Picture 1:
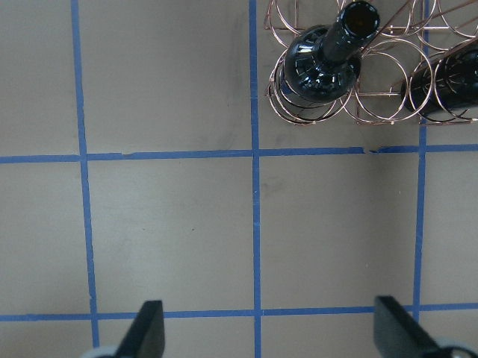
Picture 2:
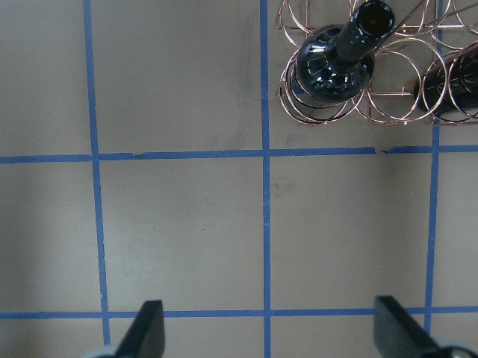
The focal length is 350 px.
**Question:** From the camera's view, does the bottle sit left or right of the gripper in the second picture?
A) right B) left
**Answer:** A

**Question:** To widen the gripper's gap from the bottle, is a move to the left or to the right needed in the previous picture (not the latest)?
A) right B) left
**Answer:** B

